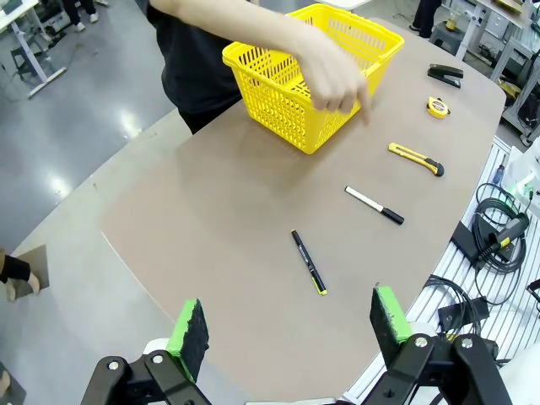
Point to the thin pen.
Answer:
(310, 261)

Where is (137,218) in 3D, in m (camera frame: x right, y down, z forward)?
(-0.275, 0.027, 0.597)

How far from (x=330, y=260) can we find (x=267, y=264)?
0.115 m

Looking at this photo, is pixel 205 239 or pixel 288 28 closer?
pixel 288 28

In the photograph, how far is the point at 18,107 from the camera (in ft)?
7.272

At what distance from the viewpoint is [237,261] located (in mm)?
552

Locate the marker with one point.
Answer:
[375,206]

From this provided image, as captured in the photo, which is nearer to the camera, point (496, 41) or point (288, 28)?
point (288, 28)

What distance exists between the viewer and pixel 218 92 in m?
0.849

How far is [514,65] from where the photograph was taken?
6.379 ft

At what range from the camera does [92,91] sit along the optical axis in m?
2.197

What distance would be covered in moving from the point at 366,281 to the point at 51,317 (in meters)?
1.635

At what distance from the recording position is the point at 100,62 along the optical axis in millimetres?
2411

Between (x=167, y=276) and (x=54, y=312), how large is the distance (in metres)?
1.325

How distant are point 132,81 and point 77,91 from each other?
0.578 meters

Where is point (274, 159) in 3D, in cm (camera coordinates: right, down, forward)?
(1.2, -9.7, 65.5)

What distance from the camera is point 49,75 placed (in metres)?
2.404

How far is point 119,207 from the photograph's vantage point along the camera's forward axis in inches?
23.95
